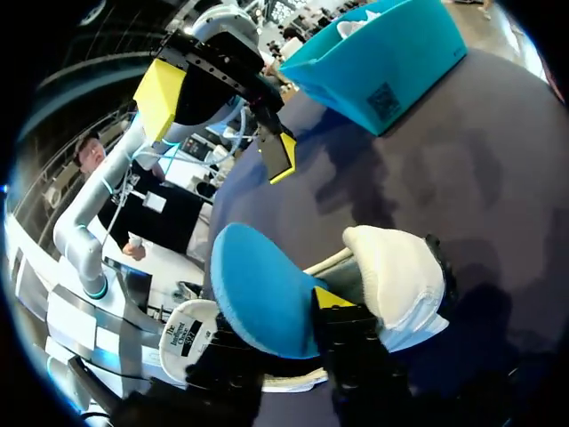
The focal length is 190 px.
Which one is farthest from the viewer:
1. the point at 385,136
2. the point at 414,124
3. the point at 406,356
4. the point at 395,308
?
the point at 385,136

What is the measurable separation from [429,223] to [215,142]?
5459 mm

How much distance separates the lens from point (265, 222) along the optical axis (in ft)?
1.276

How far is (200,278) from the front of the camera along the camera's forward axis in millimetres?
2760

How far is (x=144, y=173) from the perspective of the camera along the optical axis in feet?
2.549

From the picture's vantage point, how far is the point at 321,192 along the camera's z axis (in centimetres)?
29.2

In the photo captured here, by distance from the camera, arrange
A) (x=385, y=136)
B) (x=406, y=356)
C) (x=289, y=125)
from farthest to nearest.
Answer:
(x=289, y=125) > (x=385, y=136) > (x=406, y=356)

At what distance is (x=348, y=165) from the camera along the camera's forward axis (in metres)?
0.268

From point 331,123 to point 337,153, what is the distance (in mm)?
104

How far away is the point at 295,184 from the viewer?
35.9 cm

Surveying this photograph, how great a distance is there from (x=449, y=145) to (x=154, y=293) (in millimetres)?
3121

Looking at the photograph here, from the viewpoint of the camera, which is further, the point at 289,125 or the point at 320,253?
the point at 289,125

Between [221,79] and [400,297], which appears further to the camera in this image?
[221,79]

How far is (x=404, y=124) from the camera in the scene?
0.686 feet

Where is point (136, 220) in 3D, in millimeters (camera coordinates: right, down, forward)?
(-845, 7, 718)

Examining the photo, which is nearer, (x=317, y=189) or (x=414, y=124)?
(x=414, y=124)

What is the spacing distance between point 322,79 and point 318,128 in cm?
20.6

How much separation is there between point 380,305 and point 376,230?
0.104ft

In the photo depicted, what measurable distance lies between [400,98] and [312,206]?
219mm

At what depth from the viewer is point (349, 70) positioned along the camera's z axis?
164 millimetres

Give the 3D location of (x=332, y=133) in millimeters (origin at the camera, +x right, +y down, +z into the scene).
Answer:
(68, -165, 333)

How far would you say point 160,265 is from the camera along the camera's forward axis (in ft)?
7.452

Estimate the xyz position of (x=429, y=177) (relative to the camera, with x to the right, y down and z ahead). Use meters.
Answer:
(0.145, -0.045, 0.163)
